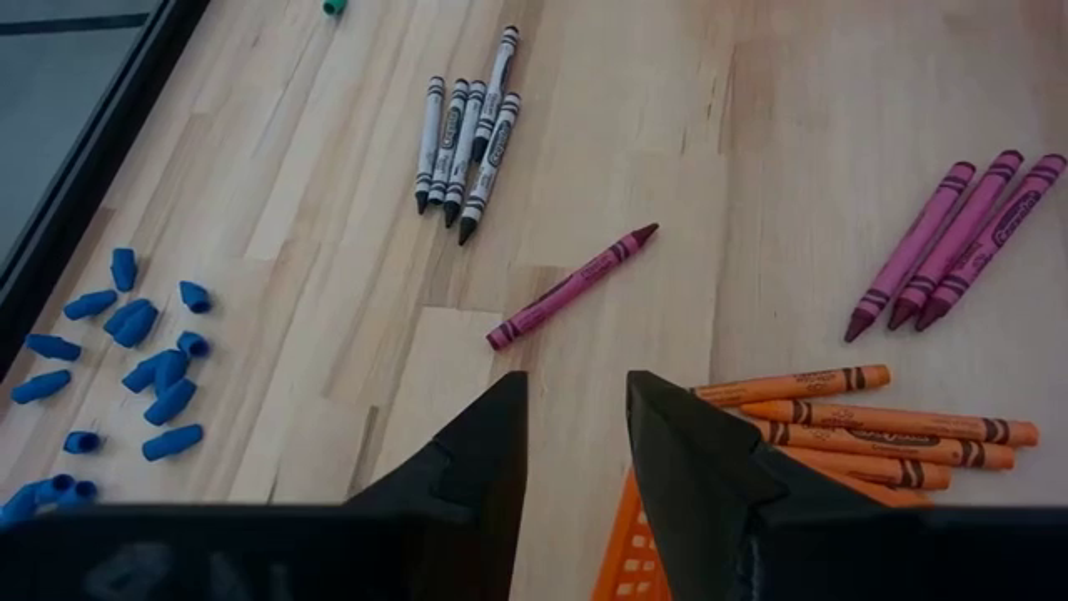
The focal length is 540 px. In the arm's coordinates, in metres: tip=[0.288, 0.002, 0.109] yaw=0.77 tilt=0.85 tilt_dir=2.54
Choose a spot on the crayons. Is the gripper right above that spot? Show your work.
Crayons: at (463, 137)
Going straight down, the gripper lands at: (629, 488)
Error right in the image ≈ -0.071 m
Error up in the image ≈ 0.178 m
Image right, in the arm's axes = (cos(yaw), sin(yaw)) = (cos(0.77), sin(0.77)) = (0.718, 0.696)
Image up, in the arm's axes = (-sin(yaw), cos(yaw)) = (-0.696, 0.718)
Move = error right × image right + error up × image up = -0.071 × (0.718, 0.696) + 0.178 × (-0.696, 0.718) = (-0.175, 0.078) m
Target = tip + move = (0.288, 0.002) + (-0.175, 0.078) = (0.113, 0.080) m
Length of the move = √((-0.175)² + 0.078²) = 0.192 m
Lined up (within 0.02 m)? 0.192 ≥ 0.02, so no
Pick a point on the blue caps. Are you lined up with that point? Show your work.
Blue caps: at (137, 321)
Going straight down, the gripper lands at: (629, 488)
Error right in the image ≈ -0.255 m
Error up in the image ≈ 0.093 m
Image right, in the arm's axes = (cos(yaw), sin(yaw)) = (cos(0.77), sin(0.77)) = (0.718, 0.696)
Image up, in the arm's axes = (-sin(yaw), cos(yaw)) = (-0.696, 0.718)
Move = error right × image right + error up × image up = -0.255 × (0.718, 0.696) + 0.093 × (-0.696, 0.718) = (-0.248, -0.111) m
Target = tip + move = (0.288, 0.002) + (-0.248, -0.111) = (0.040, -0.109) m
Length of the move = √((-0.248)² + (-0.111)²) = 0.272 m
Lined up (within 0.02 m)? 0.272 ≥ 0.02, so no
